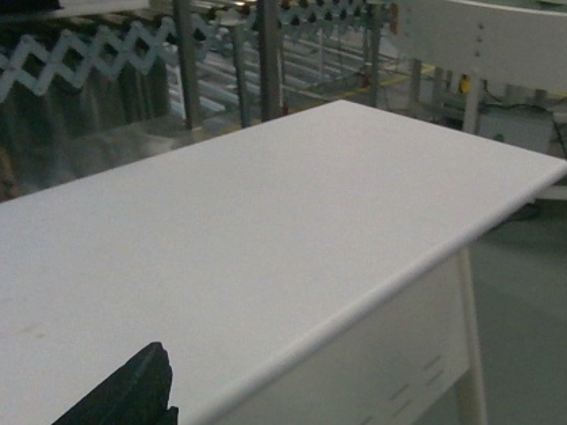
How much is the distance from the surface at (313,115) to the surface at (360,404)? (in inches) Answer: 20.9
depth of the surface at (439,375) relative to the surface at (121,310), how much more
(in inches) Answer: 14.0
Determine the distance from the surface at (48,306) to the surface at (467,364). (in inches) Answer: 28.1
